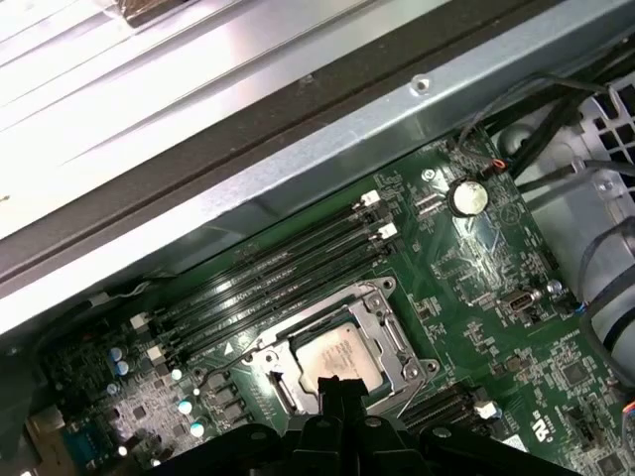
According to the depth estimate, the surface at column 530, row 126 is 9.8 inches from the camera.
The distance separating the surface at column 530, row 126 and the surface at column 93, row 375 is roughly 12.4 inches.
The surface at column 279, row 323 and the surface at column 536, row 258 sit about 6.3 inches from each other.
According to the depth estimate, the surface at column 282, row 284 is 9.2 inches from the camera.
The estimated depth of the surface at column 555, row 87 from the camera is 9.8 inches.
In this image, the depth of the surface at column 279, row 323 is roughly 9.2 inches.
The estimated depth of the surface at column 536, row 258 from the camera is 9.2 inches.
